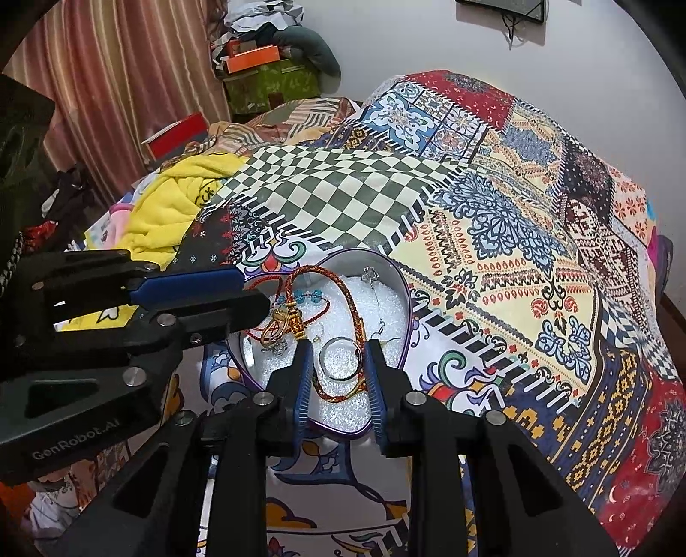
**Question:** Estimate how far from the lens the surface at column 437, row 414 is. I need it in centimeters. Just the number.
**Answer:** 6.9

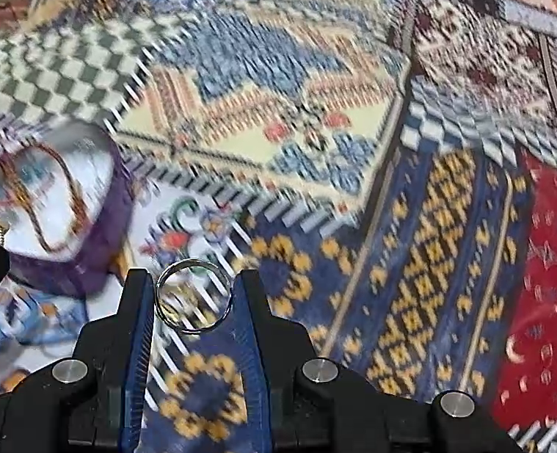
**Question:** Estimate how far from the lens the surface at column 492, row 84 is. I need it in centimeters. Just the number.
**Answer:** 43.0

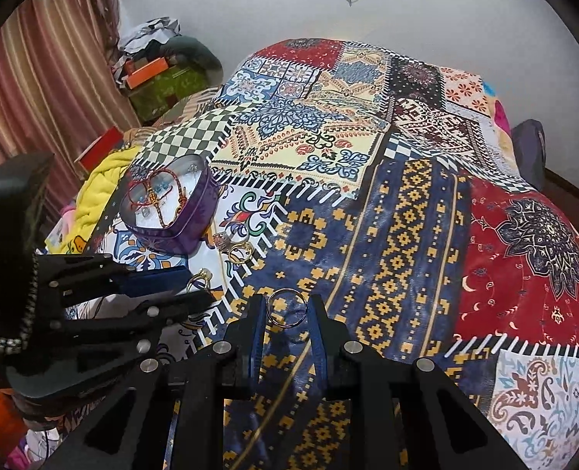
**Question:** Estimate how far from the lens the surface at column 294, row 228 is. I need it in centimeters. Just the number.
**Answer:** 18.9

